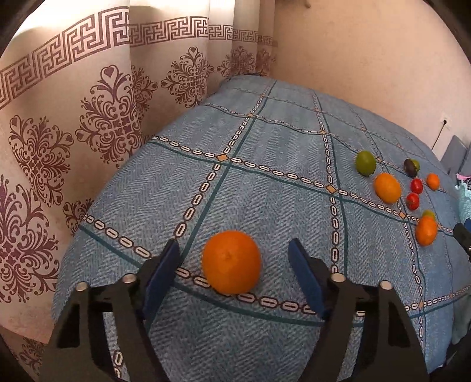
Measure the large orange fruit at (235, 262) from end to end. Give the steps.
Real span ≈ 3.6 cm
Endpoints: (201, 262), (261, 262)
Apparent span = 261 − 201 = 60 px
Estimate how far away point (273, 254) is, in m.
0.129
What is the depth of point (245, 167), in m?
0.192
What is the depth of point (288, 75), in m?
1.023
